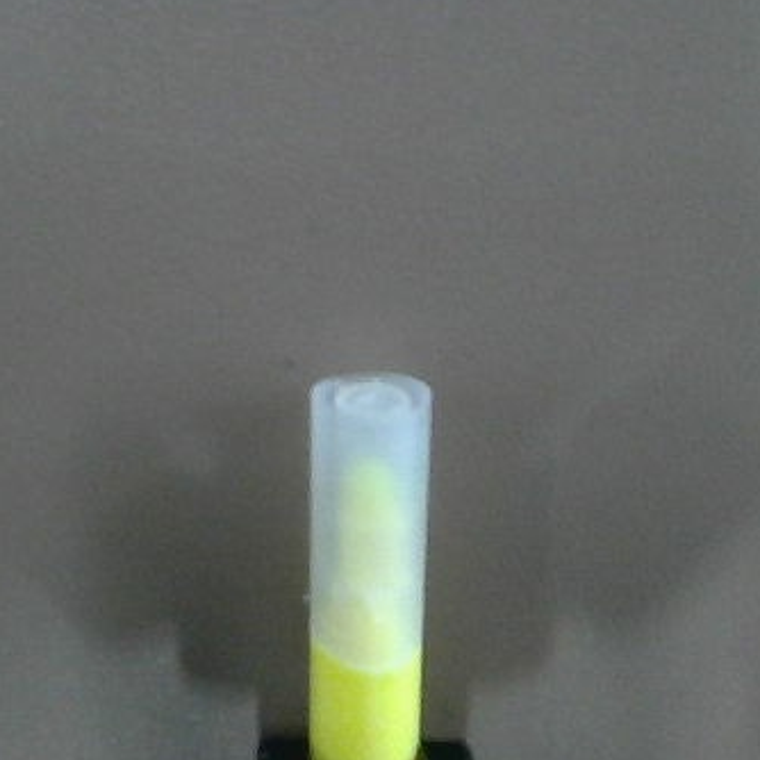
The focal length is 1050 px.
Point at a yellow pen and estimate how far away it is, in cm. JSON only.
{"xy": [369, 599], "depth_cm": 13.4}
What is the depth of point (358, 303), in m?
0.143
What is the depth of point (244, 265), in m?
0.141
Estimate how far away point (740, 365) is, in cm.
14.6
